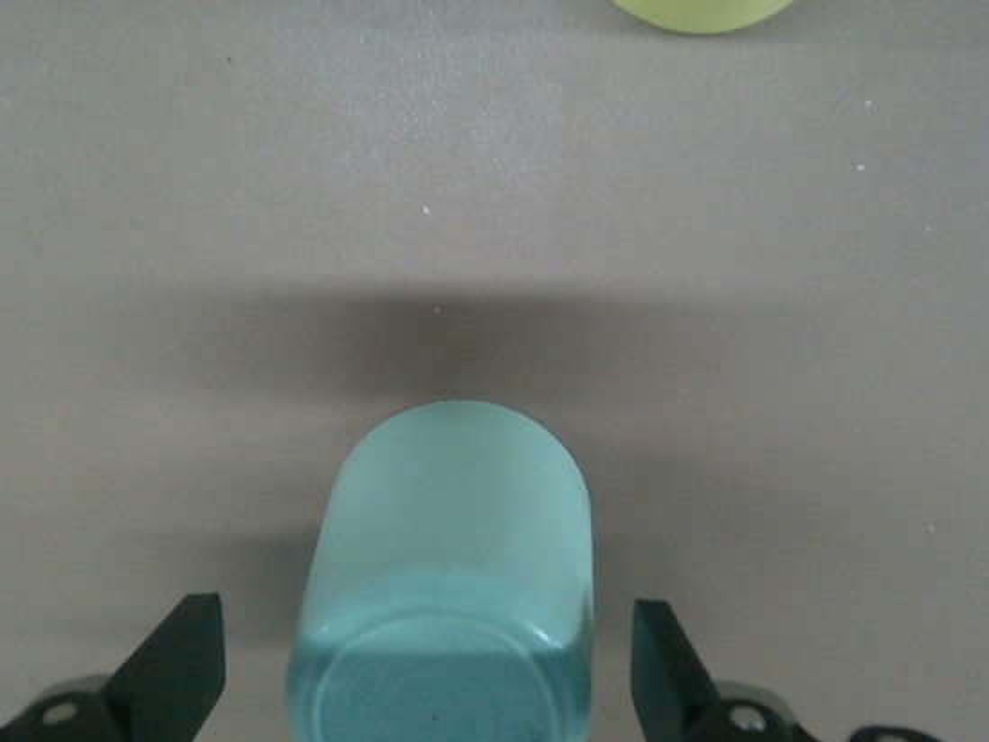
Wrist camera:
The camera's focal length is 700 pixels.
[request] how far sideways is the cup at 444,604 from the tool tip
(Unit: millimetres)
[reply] right: 4 mm
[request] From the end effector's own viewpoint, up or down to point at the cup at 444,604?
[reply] up
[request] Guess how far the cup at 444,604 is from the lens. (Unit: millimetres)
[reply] approx. 116 mm
